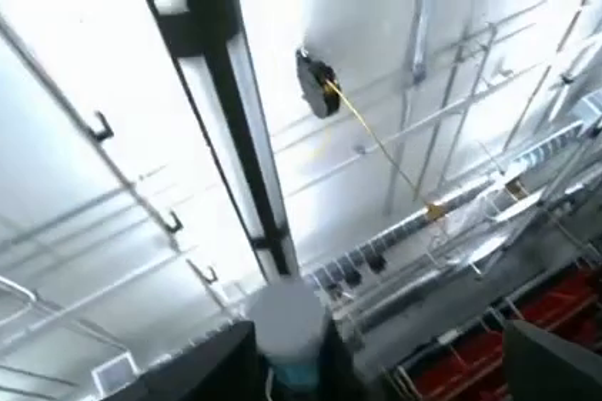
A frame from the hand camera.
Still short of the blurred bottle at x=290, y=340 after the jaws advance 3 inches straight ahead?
No.
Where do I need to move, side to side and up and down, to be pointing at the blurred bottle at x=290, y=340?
Slide 1.0 inches left and 0.8 inches down.
